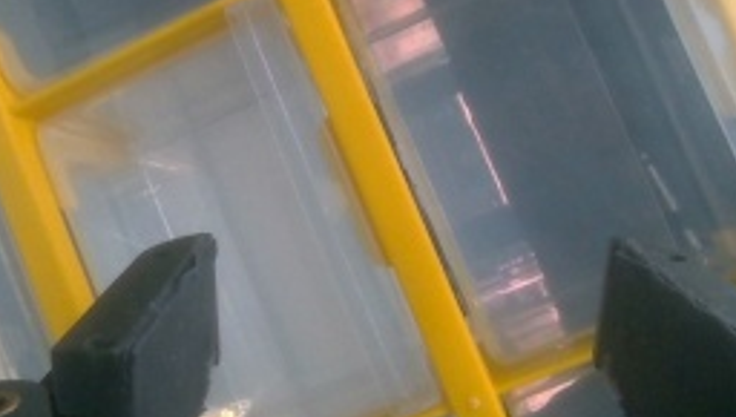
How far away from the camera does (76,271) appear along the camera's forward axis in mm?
173

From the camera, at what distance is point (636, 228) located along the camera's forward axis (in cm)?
16.0

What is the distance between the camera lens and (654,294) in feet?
0.291

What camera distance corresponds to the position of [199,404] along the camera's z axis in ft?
0.303

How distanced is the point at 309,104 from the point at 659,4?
89 mm

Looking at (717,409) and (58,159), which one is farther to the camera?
(58,159)

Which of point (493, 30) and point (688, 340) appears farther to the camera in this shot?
point (493, 30)

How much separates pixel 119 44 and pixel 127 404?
136mm

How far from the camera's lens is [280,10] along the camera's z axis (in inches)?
6.48

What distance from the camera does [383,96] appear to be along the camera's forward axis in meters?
0.167

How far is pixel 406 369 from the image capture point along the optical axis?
0.521 feet

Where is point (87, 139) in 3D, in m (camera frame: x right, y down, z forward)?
(-0.081, -0.020, 0.179)

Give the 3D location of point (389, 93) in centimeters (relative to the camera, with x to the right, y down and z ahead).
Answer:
(0.6, -3.0, 16.7)

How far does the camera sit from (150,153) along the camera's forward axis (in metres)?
0.178

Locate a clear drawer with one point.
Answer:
[245,231]

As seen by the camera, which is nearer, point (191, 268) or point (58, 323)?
point (191, 268)

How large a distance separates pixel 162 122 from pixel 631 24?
0.415 ft
